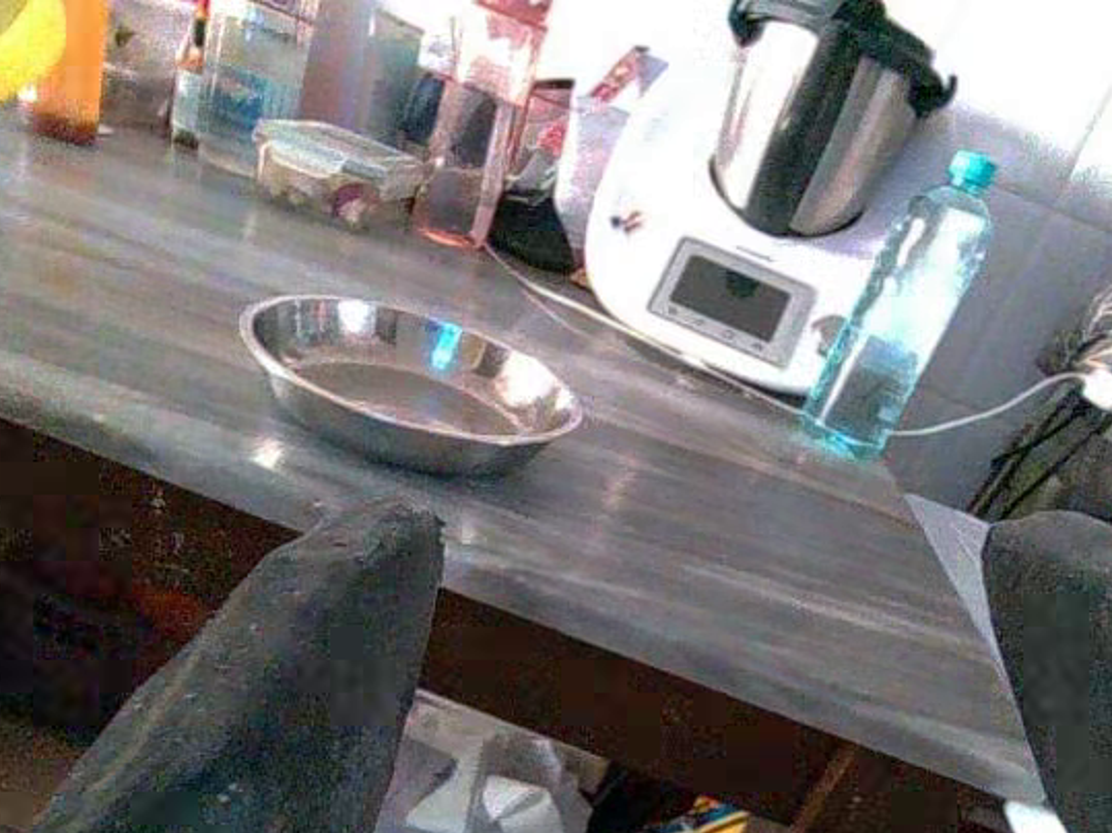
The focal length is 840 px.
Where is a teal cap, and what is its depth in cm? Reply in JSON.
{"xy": [972, 170], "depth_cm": 57.4}
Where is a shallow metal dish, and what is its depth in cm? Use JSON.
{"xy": [413, 390], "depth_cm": 41.9}
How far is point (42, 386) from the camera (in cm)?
31.7
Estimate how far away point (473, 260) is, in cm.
77.0
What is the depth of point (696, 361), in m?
0.704
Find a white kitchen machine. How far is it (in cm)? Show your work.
Position in the image: (725, 252)
Edges: (636, 111), (859, 214)
Size in pixels = √((859 − 636)² + (214 − 111)²) = 246 px
Real size ≈ 21.9 cm
Depth = focal length × real size / size in pixels = 840 × 21.9 / 246 = 74.8 cm
